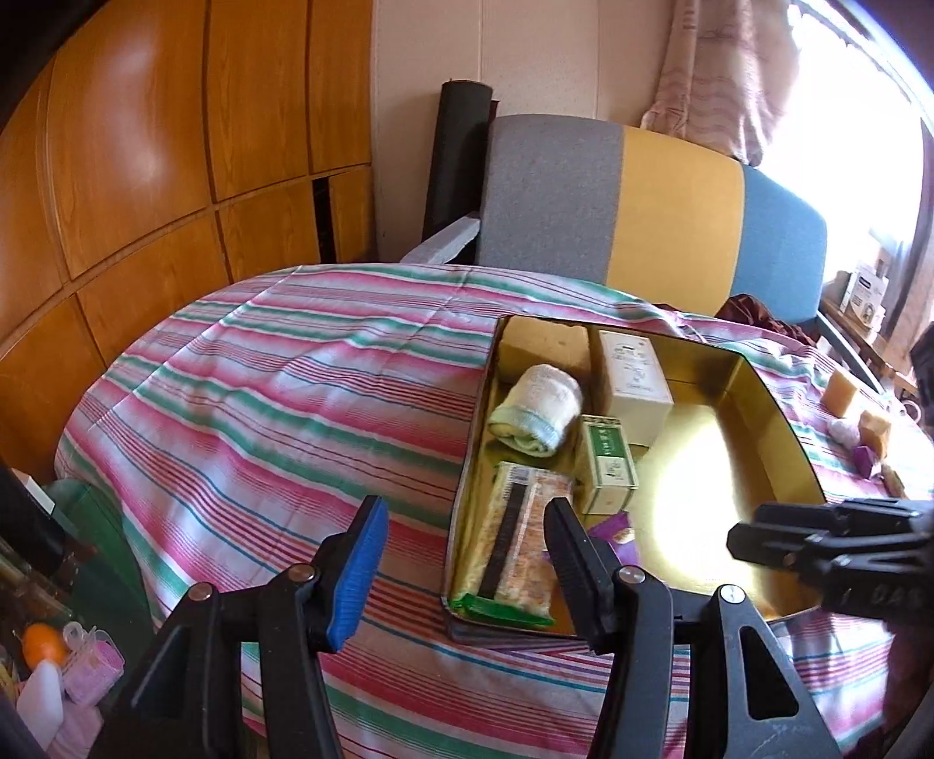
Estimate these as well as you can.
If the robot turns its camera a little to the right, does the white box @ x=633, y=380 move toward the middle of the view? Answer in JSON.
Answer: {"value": "yes"}
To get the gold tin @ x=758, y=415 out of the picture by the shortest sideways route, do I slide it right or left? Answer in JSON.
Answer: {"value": "right"}
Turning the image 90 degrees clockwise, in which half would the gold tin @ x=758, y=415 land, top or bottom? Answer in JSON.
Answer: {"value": "bottom"}
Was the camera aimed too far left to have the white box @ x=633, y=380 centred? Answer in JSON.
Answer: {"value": "yes"}
